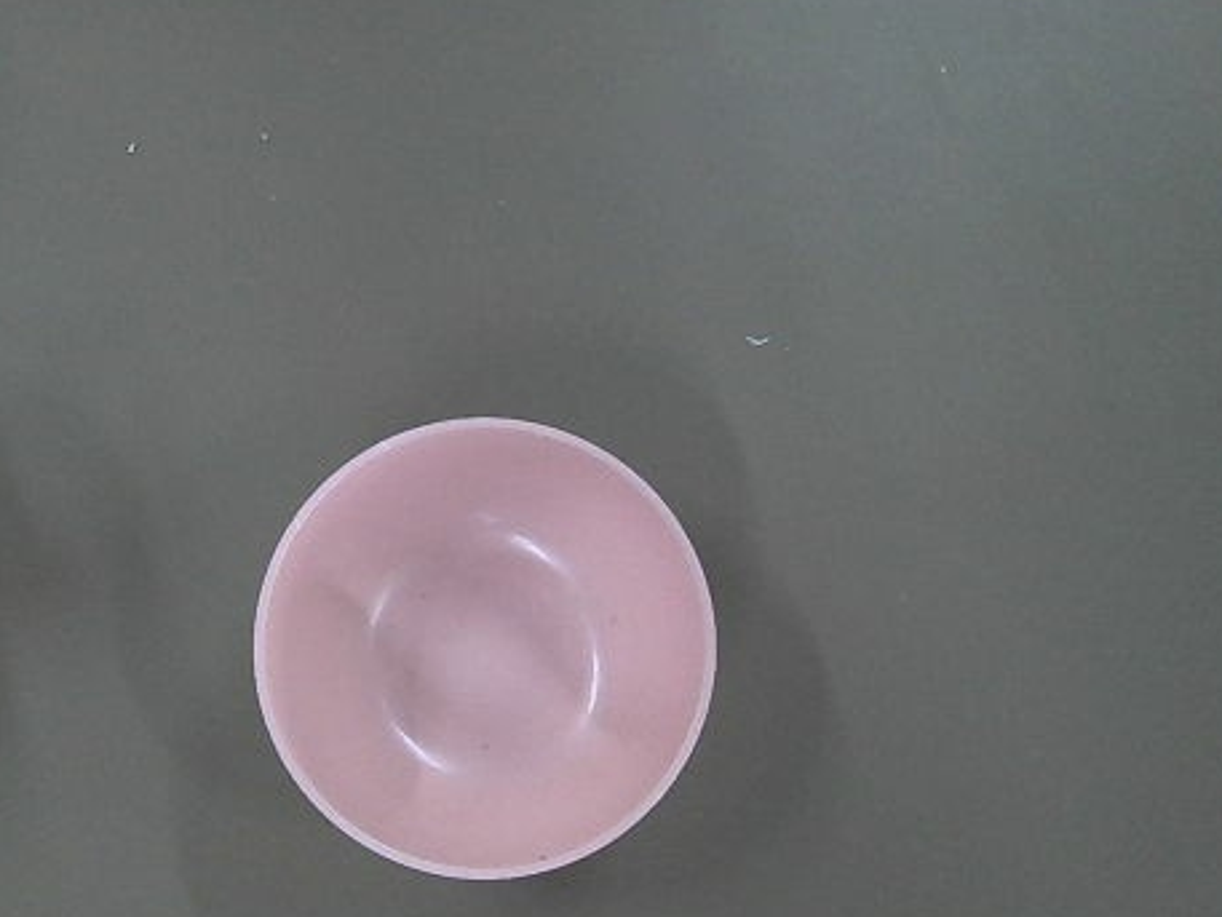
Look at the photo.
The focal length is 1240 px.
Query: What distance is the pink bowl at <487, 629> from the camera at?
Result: 41.5 cm
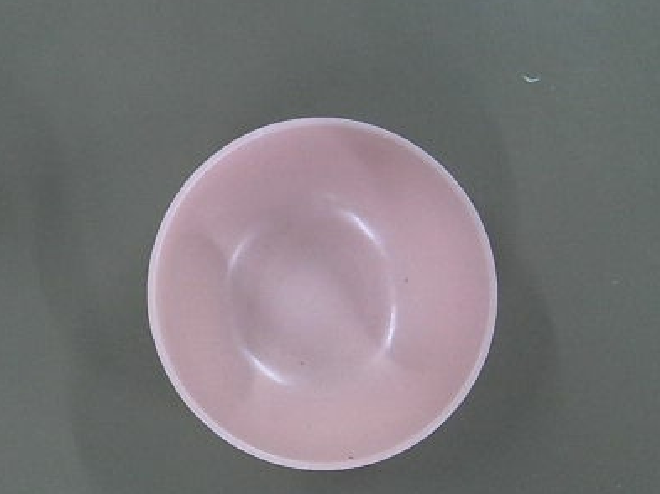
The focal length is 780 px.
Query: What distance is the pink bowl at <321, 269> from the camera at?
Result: 35.0 cm
